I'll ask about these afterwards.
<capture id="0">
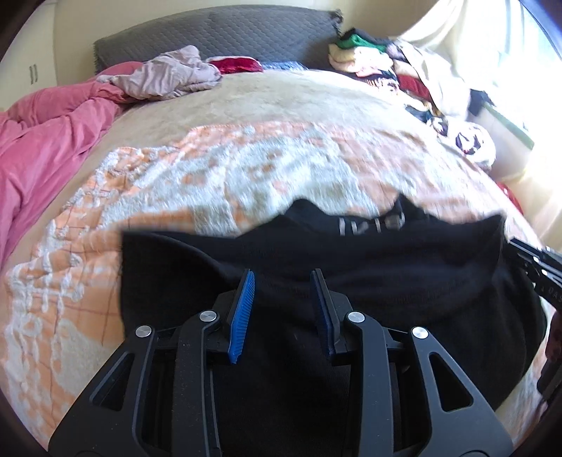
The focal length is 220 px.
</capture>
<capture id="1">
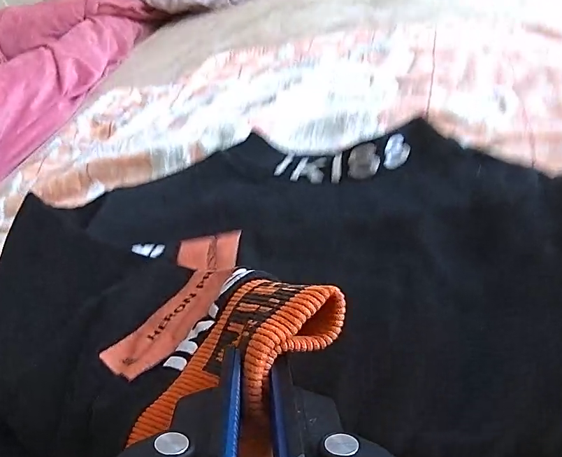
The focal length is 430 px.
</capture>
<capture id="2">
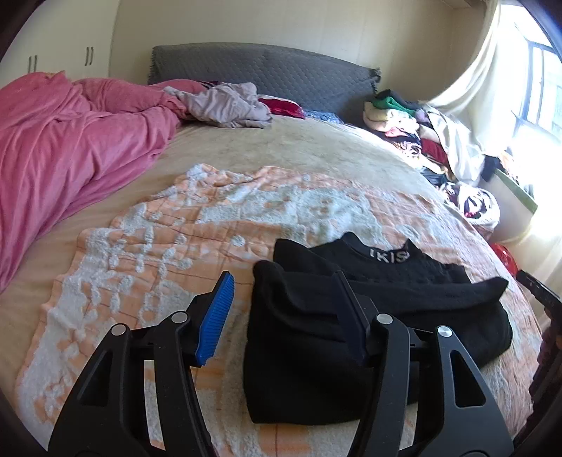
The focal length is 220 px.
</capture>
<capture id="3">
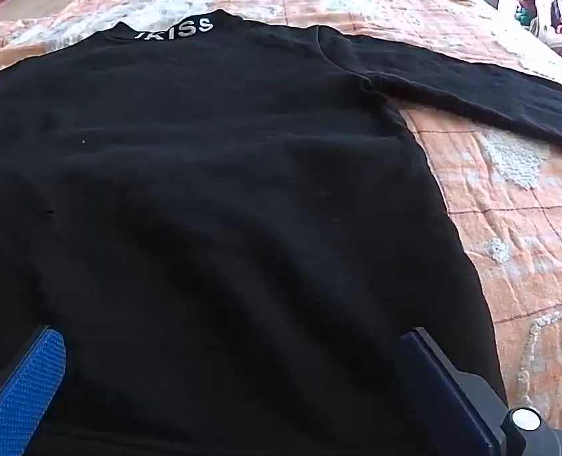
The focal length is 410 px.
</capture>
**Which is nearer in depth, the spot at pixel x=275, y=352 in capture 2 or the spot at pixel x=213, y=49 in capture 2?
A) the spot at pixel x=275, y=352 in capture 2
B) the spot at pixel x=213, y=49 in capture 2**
A

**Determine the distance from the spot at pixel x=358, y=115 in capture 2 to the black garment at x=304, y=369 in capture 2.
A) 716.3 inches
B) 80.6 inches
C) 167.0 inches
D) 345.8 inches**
B

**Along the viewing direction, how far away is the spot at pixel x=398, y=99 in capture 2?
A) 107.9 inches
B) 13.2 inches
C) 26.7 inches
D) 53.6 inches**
D

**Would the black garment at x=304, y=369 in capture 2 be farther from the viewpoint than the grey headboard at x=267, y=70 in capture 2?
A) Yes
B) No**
B

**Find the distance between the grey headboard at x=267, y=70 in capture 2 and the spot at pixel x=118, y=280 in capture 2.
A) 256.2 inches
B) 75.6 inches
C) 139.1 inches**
B

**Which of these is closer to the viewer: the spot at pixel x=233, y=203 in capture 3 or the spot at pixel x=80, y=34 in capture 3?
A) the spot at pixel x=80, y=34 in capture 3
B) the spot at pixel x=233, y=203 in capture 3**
B

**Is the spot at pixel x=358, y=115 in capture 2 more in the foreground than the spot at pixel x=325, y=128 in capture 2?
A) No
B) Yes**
A

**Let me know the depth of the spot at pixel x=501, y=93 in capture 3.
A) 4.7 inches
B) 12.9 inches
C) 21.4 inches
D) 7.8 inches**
B

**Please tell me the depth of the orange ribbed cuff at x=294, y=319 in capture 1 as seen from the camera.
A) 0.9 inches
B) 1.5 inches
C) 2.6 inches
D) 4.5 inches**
D

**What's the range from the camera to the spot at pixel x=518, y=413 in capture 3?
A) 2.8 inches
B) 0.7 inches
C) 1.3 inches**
A

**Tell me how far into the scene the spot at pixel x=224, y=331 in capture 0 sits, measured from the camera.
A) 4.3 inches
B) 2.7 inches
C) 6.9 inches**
B

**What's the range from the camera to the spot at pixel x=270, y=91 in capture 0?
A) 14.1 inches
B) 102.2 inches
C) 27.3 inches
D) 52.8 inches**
C

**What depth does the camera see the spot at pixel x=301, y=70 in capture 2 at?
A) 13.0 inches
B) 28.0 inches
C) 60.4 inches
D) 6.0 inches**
C

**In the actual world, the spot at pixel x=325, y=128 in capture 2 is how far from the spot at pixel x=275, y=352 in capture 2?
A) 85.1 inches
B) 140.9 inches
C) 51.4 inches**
C

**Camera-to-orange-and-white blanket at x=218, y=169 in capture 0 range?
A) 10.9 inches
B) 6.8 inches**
A

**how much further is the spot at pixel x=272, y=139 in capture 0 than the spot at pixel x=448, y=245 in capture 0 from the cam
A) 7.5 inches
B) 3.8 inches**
A

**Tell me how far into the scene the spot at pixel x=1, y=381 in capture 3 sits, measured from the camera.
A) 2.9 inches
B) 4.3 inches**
A

